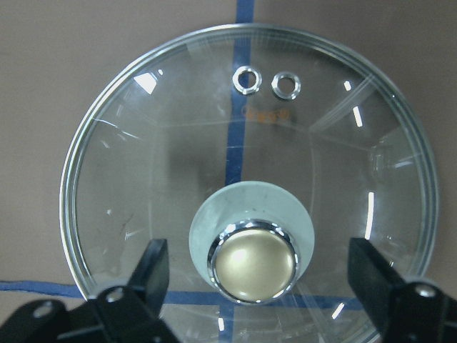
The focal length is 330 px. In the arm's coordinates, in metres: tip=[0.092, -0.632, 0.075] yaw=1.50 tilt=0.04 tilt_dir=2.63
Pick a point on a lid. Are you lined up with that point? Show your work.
Lid: pixel (230, 103)
Spot straight below the gripper: (258, 251)
Error right in the picture ≈ -0.013 m
Error up in the picture ≈ 0.071 m
Picture right, in the arm's axes = (cos(yaw), sin(yaw)) = (cos(1.50), sin(1.50)) = (0.071, 0.997)
Picture up, in the arm's axes = (-sin(yaw), cos(yaw)) = (-0.997, 0.071)
Move = error right * picture right + error up * picture up = -0.013 * (0.071, 0.997) + 0.071 * (-0.997, 0.071) = (-0.072, -0.008) m
Goal = tip + move = (0.092, -0.632) + (-0.072, -0.008) = (0.020, -0.640) m
Length of the move = sqrt((-0.072)^2 + (-0.008)^2) = 0.072 m
Lined up (within 0.02 m)? 0.072 >= 0.02, so no
